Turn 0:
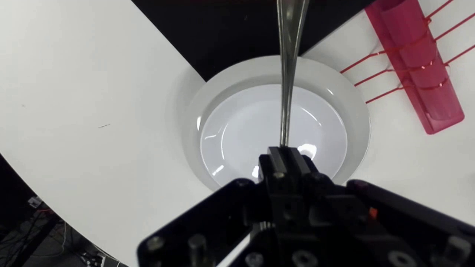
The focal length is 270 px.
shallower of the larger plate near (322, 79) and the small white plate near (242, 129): larger plate
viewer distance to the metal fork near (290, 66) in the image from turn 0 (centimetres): 16
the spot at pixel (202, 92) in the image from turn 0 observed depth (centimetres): 31
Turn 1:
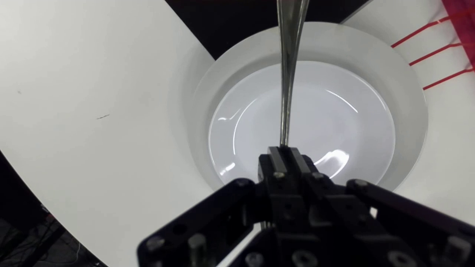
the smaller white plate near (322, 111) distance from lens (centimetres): 27
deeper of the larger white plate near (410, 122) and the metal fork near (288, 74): larger white plate
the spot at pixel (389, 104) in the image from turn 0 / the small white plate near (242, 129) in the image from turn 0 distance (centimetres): 18
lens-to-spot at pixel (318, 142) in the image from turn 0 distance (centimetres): 35
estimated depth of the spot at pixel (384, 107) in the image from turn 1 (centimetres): 25
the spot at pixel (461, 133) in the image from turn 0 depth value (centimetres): 35
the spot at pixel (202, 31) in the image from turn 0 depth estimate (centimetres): 30
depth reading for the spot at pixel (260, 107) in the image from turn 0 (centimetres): 32
